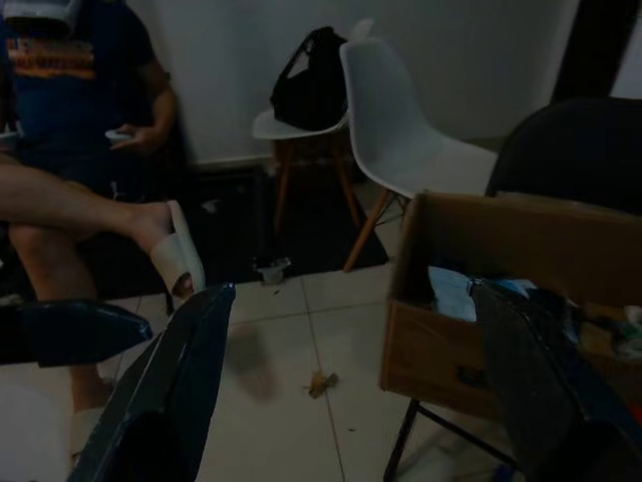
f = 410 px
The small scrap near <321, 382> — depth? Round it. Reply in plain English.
The small scrap near <321, 382> lies at roughly 40 in from the camera.
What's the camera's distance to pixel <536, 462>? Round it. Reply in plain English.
The camera is separated from pixel <536, 462> by 3 in.
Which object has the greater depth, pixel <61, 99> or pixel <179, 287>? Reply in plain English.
Out of pixel <61, 99> and pixel <179, 287>, the one further from the camera is pixel <61, 99>.
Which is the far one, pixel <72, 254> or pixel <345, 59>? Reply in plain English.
Of the two, pixel <72, 254> and pixel <345, 59>, the farther is pixel <345, 59>.
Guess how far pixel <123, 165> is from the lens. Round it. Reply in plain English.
The camera sees pixel <123, 165> at a depth of 42 in.
